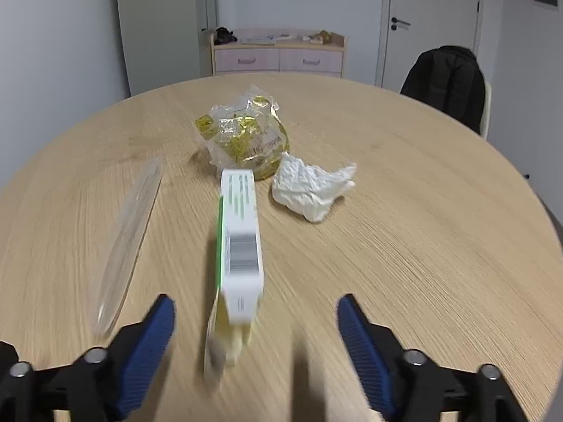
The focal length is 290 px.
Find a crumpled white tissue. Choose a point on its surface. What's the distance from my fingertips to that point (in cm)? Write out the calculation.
Where the fingertips would meet: at (260, 307), depth ≈ 12.9 cm
Crumpled white tissue: at (312, 191), depth ≈ 21.8 cm
Forward = object depth − fingertip depth = 21.8 − 12.9 = 8.9 cm
Right of the fingertips ≈ 4.1 cm
Down from the fingertips ≈ -6.6 cm
Distance = √(forward² + right² + down²) = √(8.9² + 4.1² + (-6.6)²) = 11.8 cm
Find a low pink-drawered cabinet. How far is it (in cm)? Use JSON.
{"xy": [277, 52], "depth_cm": 144.8}
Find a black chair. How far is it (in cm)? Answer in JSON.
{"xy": [448, 85], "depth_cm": 72.9}
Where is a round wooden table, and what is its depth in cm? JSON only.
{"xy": [414, 260], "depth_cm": 19.9}
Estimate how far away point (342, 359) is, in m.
0.147
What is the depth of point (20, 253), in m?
0.213
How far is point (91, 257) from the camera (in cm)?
21.0
